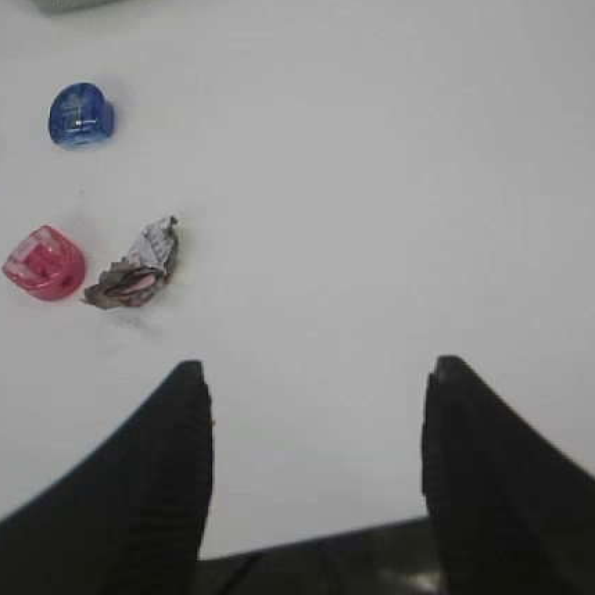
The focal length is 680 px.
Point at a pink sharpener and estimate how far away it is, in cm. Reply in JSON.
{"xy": [45, 265], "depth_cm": 38.1}
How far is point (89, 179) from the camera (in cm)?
42.4
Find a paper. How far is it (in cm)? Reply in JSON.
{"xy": [133, 279], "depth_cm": 36.0}
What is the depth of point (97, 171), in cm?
42.6
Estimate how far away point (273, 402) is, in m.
0.341
